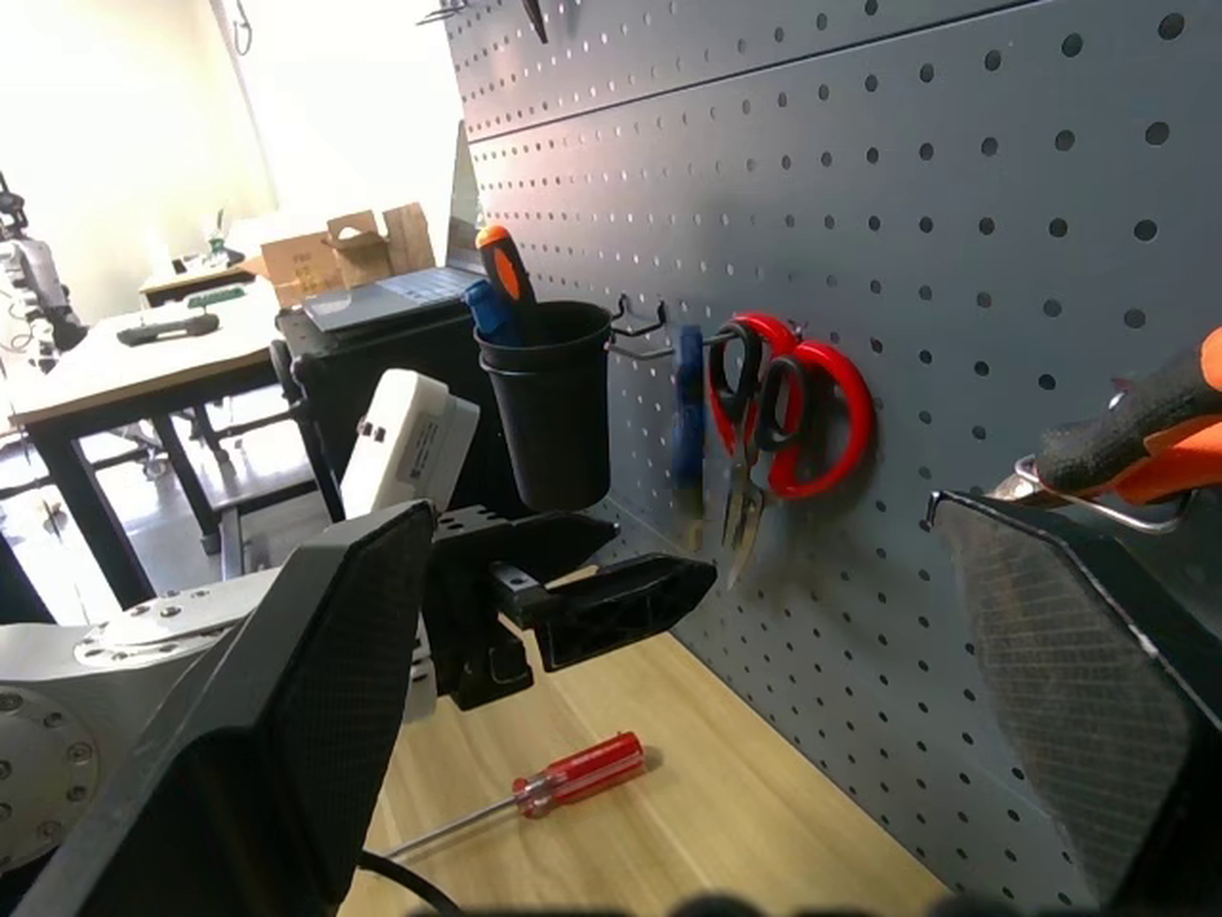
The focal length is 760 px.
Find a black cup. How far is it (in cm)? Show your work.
Pixel: (548, 386)
Opposite edges: (499, 406), (606, 406)
Size in the image = 606 − 499 = 107 px
Real size ≈ 6.3 cm
Distance = focal length × real size / size in the image = 760 × 6.3 / 107 = 44.7 cm
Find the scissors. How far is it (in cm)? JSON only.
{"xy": [795, 367], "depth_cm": 31.4}
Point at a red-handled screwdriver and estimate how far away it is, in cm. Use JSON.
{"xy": [608, 763], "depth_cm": 46.6}
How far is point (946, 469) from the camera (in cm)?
27.9
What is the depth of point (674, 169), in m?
0.379
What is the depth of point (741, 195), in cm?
33.7
